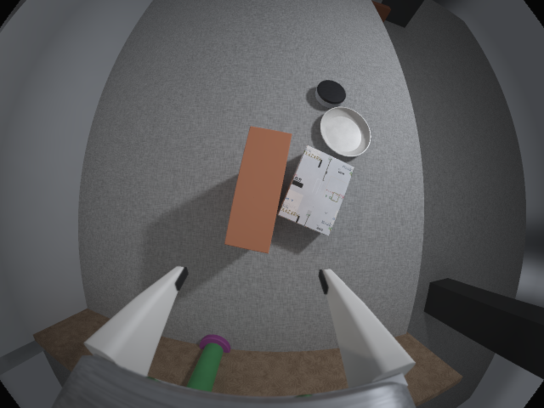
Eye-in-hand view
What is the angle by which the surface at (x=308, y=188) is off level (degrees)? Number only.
0
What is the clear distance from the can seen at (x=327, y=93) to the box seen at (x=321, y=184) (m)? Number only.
0.16
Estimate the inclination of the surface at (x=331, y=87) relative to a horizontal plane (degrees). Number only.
0
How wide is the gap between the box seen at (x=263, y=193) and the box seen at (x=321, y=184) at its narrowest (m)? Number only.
0.01
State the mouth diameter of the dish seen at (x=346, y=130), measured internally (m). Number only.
0.14
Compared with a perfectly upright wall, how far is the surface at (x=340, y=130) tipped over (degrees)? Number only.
90
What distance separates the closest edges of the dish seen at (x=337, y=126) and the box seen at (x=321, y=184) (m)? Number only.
0.03
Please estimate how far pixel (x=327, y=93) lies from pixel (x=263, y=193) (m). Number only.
0.39
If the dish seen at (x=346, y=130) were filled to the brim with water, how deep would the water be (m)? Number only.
0.02
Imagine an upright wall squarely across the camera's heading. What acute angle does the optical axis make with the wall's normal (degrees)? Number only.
87
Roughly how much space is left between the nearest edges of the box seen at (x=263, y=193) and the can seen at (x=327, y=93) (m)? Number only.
0.22
